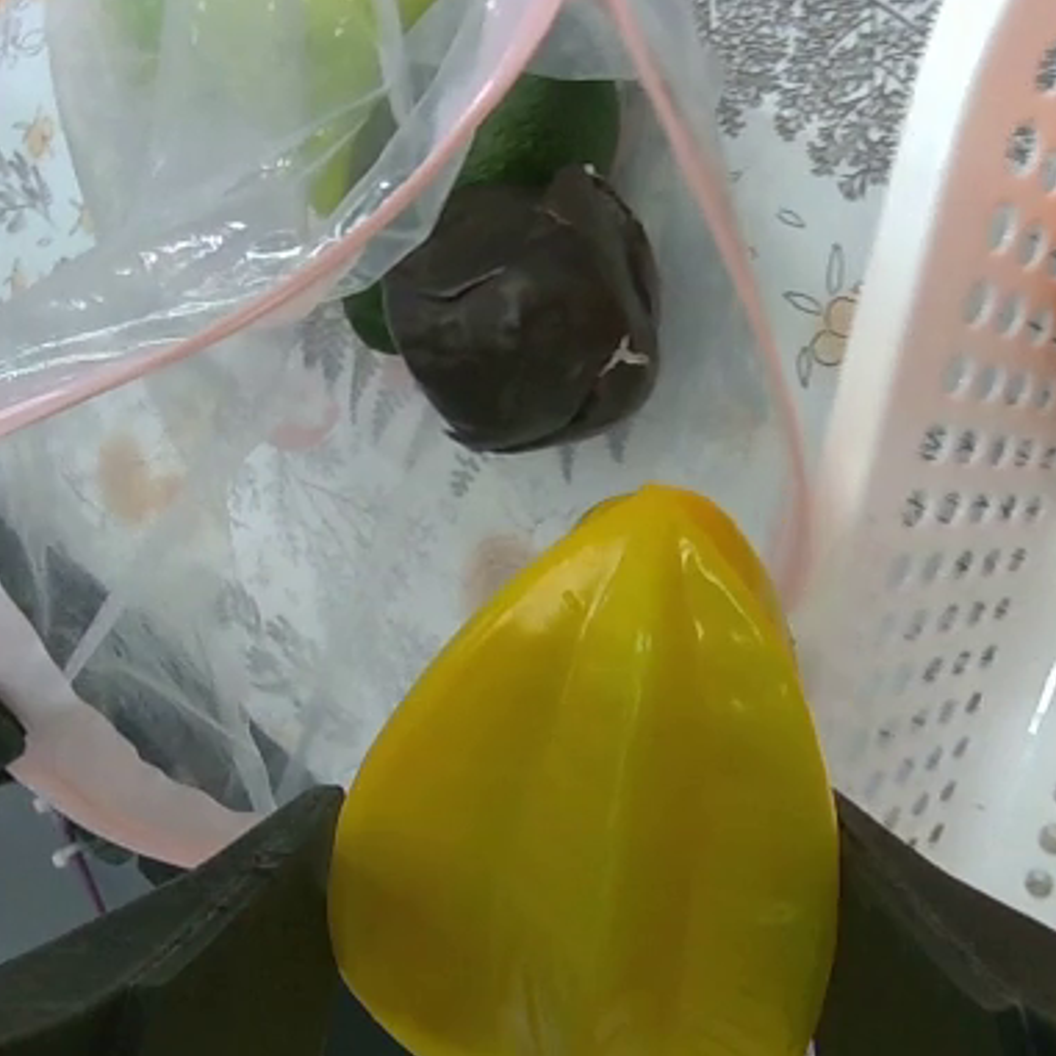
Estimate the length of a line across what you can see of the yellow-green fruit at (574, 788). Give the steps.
Actual size ≈ 5.6 cm
Edge pixels: (429, 669), (823, 993)
Size in the image = √((823 − 429)² + (993 − 669)²) = 510 px
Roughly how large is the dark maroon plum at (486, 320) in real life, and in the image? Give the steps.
Actual size ≈ 6.1 cm
Edge pixels: (395, 338), (656, 288)
Size in the image = √((656 − 395)² + (338 − 288)²) = 266 px
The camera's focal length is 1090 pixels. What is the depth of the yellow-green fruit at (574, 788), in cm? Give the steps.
Distance = focal length × actual size / size in the image = 1090 × 5.6 / 510 = 12.0 cm
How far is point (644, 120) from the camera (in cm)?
27.7
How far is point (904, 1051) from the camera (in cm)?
9.8
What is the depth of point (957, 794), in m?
0.251
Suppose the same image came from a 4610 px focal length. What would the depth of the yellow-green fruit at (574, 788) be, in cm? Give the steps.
Distance = focal length × actual size / size in the image = 4610 × 5.6 / 510 = 50.6 cm
